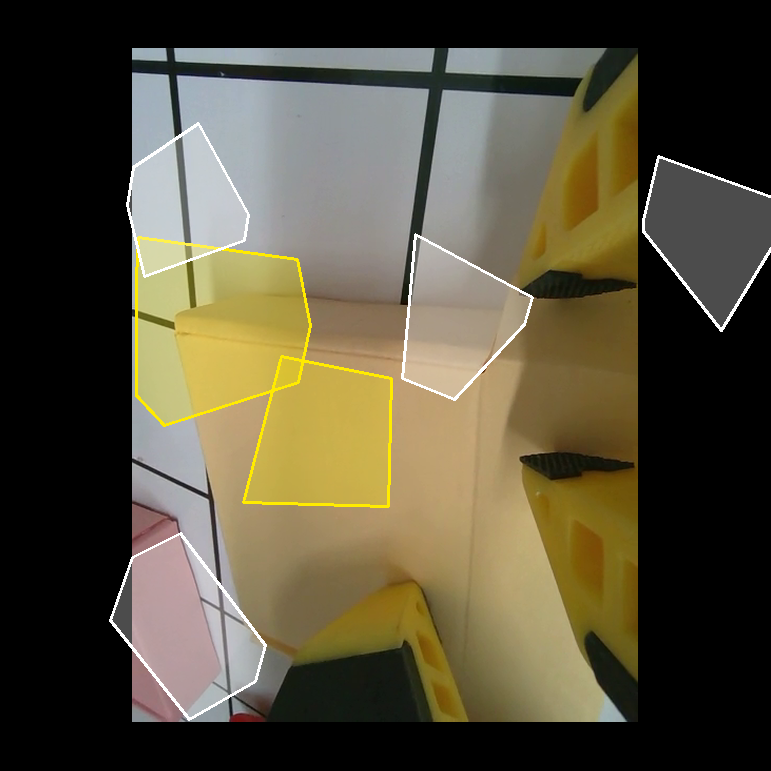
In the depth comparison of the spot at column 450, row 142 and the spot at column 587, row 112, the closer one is the spot at column 587, row 112.
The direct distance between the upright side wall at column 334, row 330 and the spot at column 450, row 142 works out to 6 cm.
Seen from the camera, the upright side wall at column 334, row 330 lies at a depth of 12 cm.
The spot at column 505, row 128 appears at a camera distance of 11 cm.
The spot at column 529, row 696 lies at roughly 14 cm from the camera.
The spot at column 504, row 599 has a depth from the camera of 12 cm.
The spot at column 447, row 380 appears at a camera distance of 10 cm.
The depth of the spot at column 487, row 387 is 10 cm.
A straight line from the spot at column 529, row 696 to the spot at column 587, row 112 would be 17 cm long.
